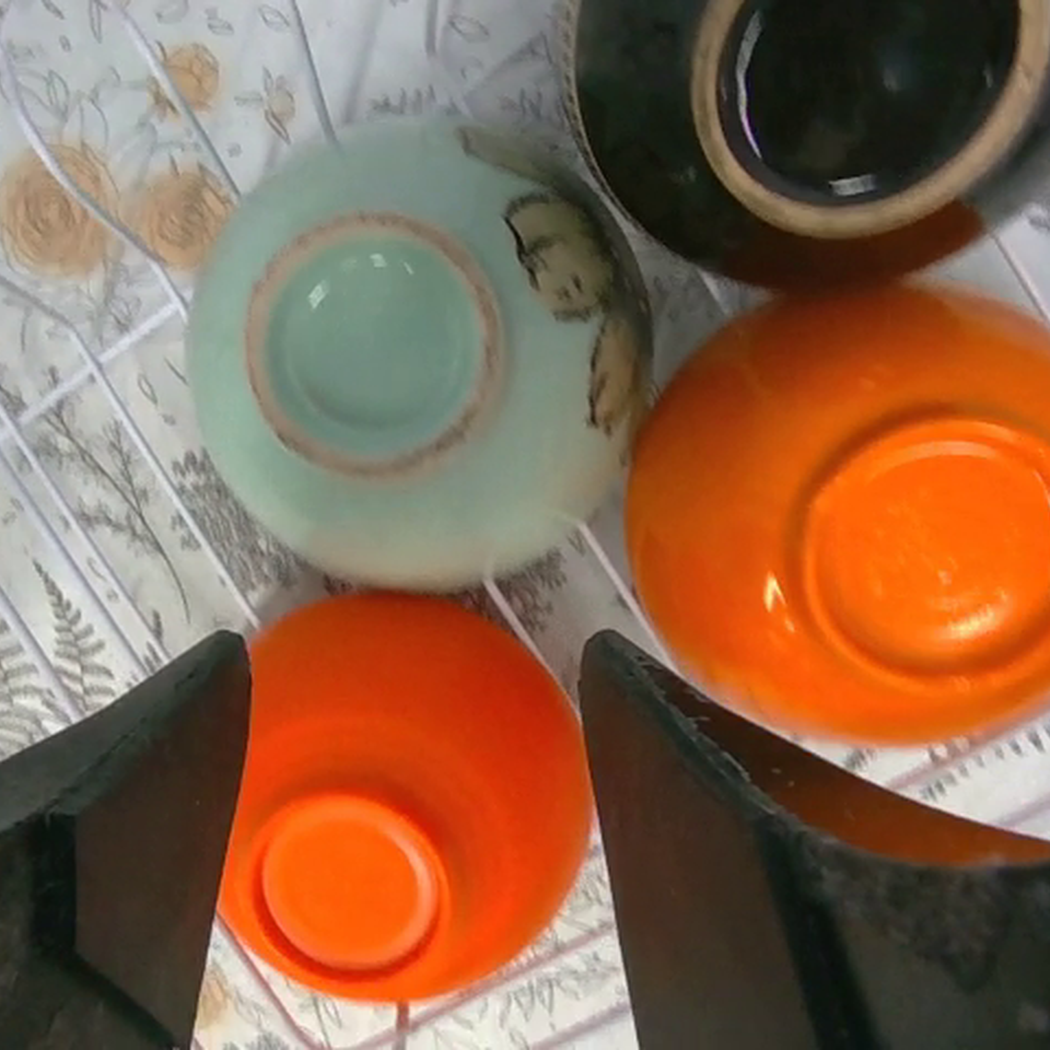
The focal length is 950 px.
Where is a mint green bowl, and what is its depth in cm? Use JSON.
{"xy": [418, 348], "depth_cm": 18.6}
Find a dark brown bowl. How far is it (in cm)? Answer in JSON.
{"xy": [817, 136], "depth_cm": 15.5}
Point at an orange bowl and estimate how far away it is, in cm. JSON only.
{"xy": [889, 502], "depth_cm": 18.4}
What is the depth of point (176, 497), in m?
0.292
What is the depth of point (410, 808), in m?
0.206
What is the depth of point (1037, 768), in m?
0.262
